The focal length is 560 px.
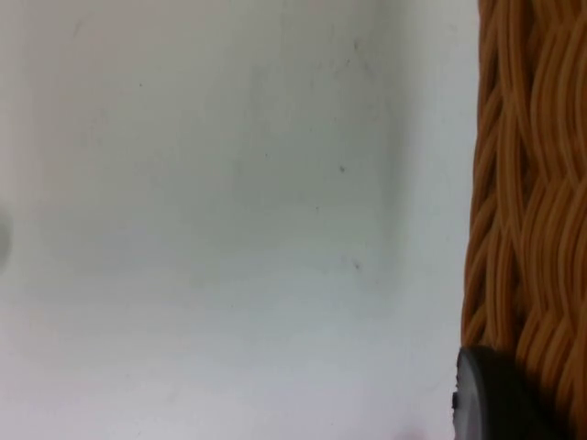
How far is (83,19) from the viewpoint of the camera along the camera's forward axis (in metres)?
0.258

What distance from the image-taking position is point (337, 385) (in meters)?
0.340

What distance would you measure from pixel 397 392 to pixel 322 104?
7.39 inches

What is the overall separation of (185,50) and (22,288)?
136mm

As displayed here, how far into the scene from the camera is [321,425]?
13.30 inches

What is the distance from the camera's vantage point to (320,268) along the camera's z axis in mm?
327

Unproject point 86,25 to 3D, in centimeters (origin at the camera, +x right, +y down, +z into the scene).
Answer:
(-9.6, -9.3, 25.8)

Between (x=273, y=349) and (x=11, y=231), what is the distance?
0.147 meters

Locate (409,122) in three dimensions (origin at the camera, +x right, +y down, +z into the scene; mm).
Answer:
(69, -66, 347)

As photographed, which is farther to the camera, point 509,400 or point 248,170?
point 248,170

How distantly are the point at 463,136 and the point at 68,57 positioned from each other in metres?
0.240

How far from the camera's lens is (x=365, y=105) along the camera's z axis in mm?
331

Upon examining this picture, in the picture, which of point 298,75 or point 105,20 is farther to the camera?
point 298,75

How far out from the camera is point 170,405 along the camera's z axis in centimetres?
29.3

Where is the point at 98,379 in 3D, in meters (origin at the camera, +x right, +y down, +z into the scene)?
(-0.096, 0.073, 0.275)

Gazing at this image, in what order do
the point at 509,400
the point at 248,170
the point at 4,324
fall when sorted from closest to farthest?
the point at 509,400 < the point at 4,324 < the point at 248,170

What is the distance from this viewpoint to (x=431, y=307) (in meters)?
0.369

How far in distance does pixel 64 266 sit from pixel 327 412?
0.174 m

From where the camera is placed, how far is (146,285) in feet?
0.923

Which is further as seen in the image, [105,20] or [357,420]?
[357,420]

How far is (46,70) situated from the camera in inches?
9.94

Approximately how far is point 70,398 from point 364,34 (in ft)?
0.816

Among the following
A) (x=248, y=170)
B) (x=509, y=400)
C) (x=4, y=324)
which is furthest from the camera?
(x=248, y=170)
